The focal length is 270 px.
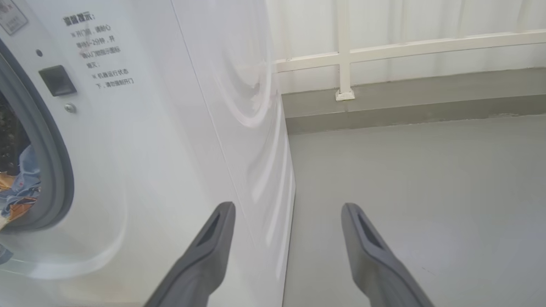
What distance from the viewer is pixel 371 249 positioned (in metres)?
0.08

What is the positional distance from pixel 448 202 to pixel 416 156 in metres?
0.23

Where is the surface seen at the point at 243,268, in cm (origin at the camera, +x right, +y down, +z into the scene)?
(-3.5, 13.7, 30.7)

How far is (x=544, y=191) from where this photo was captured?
0.61 m

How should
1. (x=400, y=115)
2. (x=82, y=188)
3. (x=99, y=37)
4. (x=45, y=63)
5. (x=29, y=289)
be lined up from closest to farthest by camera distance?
(x=99, y=37) → (x=45, y=63) → (x=82, y=188) → (x=29, y=289) → (x=400, y=115)

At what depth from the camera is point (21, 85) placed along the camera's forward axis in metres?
0.24

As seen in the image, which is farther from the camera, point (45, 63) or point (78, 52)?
point (45, 63)

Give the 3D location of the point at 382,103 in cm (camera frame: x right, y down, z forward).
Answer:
(43.1, -19.3, 107.5)

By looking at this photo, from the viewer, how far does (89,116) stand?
0.793ft

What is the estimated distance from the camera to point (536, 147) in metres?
0.76

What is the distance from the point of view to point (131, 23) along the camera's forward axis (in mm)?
178

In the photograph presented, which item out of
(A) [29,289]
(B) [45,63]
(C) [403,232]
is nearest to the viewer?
(B) [45,63]

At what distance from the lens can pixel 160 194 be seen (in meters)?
0.25

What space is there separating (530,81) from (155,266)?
1.36 m

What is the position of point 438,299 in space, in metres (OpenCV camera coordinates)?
(0.297, 0.260, 0.440)

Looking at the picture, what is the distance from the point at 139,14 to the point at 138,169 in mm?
121

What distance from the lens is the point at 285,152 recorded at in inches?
26.63

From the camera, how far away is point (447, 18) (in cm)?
99.6

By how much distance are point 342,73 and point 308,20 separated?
240mm

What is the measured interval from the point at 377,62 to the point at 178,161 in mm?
1143

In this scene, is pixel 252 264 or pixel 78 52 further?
pixel 252 264

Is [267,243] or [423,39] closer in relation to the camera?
[267,243]

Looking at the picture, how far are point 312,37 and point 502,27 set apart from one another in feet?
2.24
